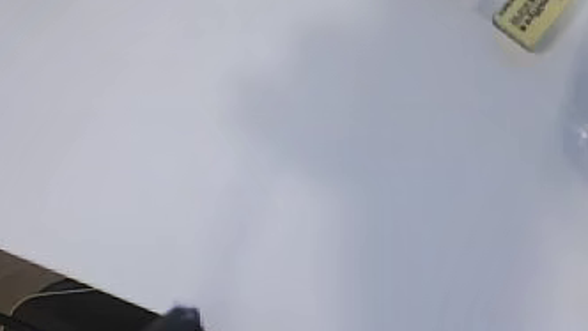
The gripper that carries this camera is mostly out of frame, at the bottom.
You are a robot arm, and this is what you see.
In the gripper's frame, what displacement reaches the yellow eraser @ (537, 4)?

5.5 centimeters to the right, then 2.3 centimeters down, then 25.4 centimeters forward

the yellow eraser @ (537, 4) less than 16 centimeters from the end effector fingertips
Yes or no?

no

